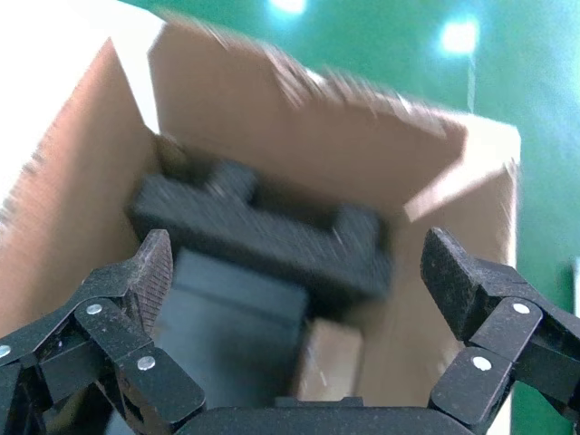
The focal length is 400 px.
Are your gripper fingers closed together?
No, they're wide apart.
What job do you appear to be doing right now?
Packing or unpacking a cardboard box
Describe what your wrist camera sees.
I'm looking down into an open cardboard box with a piece of black foam-like padding across its far side, and a dark grey boxy item and a smaller brown item below it. My two black gripper fingers are spread apart in the foreground. A shiny green surface shows beyond the box.
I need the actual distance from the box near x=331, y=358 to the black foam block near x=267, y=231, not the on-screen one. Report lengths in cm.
Straight line: 16.3cm.
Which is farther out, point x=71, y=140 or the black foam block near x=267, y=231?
The black foam block near x=267, y=231 is further away.
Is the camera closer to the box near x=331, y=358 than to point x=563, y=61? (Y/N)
Y.
